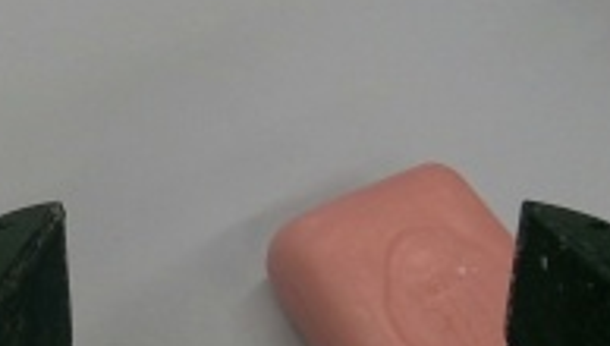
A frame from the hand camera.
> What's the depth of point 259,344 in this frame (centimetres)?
Around 16.9 cm.
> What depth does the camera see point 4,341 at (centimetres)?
7.2 cm.
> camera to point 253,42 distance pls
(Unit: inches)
It's roughly 9.0 in from the lens.
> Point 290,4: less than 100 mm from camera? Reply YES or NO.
NO
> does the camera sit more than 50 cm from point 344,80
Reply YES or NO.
NO
